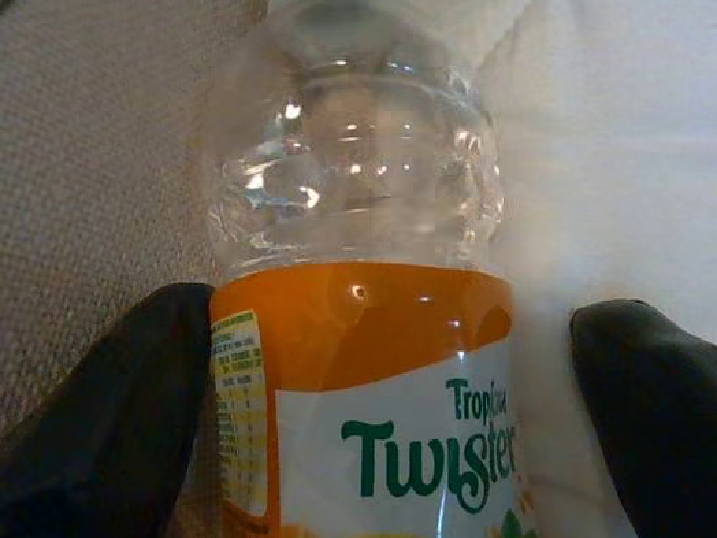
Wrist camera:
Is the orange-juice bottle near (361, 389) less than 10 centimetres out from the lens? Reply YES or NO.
YES

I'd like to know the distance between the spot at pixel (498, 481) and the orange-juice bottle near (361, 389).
approximately 2.4 centimetres

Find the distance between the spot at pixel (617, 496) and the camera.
approximately 9.4 centimetres

